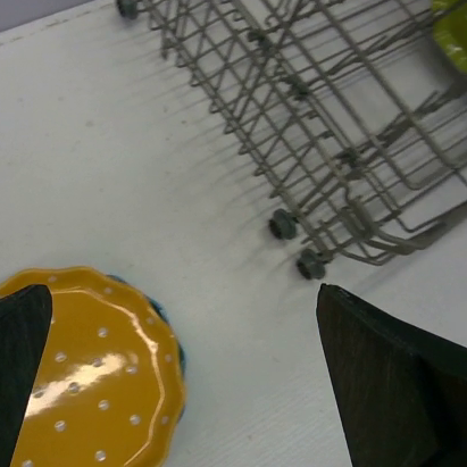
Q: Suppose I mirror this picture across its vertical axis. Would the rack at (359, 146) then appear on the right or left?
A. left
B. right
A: A. left
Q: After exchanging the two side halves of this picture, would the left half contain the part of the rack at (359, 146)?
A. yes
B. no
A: A. yes
